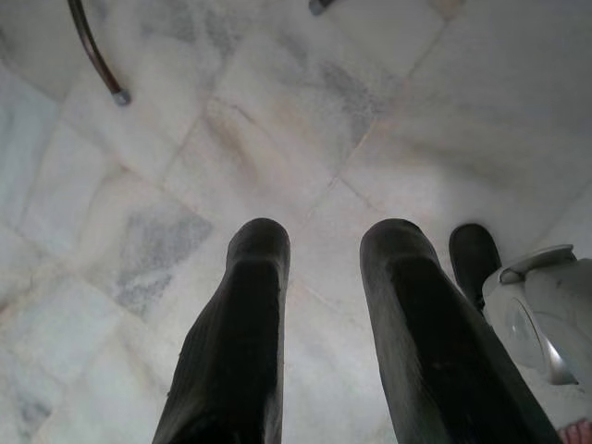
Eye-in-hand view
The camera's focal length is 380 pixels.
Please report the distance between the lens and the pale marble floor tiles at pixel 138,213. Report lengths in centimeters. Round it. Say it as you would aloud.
seventy-one centimetres
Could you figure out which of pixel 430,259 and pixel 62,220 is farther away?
pixel 62,220
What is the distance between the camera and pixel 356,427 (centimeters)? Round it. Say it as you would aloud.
sixty-five centimetres
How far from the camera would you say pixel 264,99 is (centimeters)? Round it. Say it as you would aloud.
sixty-five centimetres
